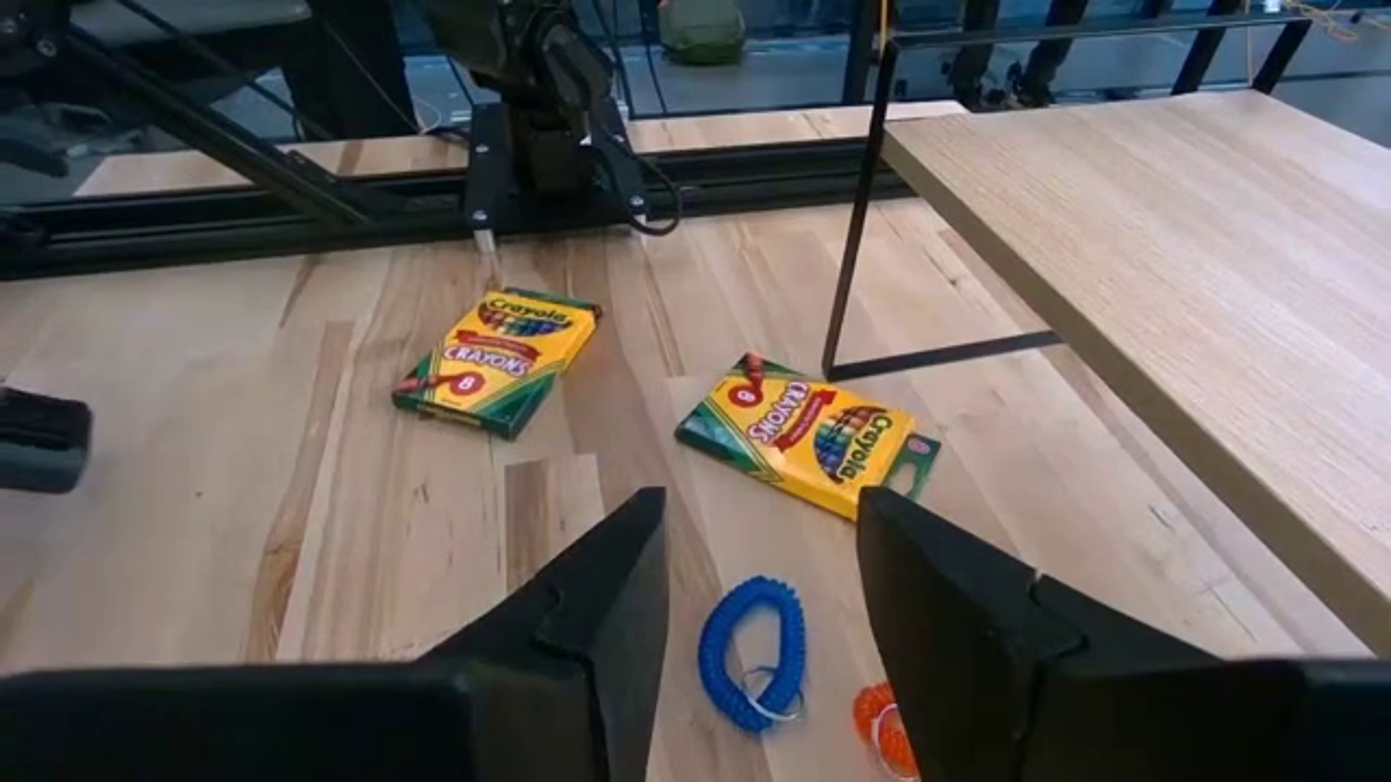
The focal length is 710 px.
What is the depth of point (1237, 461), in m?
0.167
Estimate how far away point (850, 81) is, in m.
2.517
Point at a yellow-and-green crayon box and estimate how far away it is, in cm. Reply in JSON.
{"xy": [794, 431], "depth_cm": 34.9}
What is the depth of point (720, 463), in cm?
35.0
